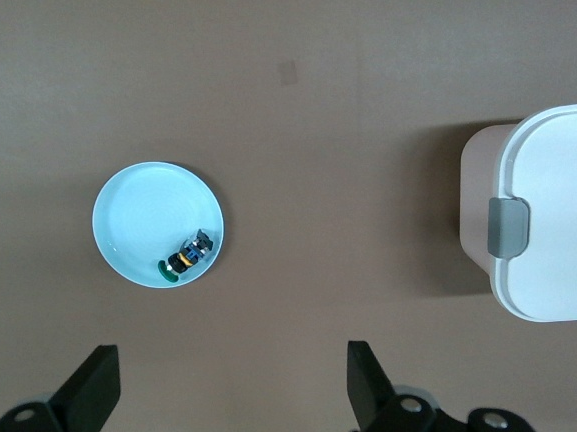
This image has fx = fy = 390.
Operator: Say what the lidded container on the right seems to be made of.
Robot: It seems to be made of plastic.
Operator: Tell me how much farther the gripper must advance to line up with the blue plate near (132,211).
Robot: 0.393 metres
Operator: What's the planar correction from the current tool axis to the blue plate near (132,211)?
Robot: 0.173 metres left, then 0.018 metres up
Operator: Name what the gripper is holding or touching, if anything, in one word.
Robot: Nothing
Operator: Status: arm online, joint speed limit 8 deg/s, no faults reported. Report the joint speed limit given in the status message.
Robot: The joint speed limit is 8 deg/s.
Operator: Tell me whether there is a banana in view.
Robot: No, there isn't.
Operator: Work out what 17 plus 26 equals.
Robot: 43
